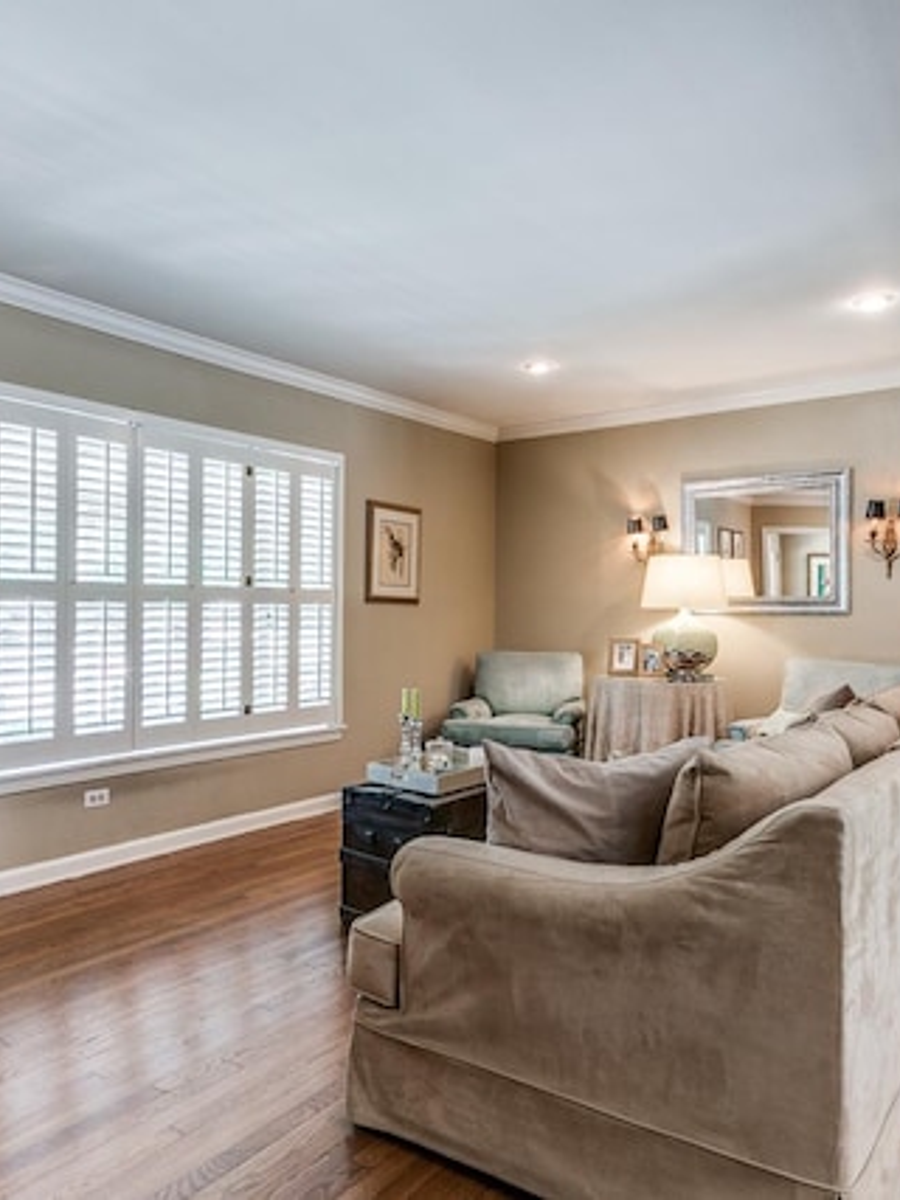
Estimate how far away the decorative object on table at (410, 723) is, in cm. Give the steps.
Endpoints: (412, 687), (410, 768)
Real size ≈ 32.3 cm
Size in the image = √((412 - 410)² + (768 - 687)²) = 81 px
Focal length ≈ 880 px
Distance = focal length × real size / size in the image = 880 × 32.3 / 81 = 350.9 cm
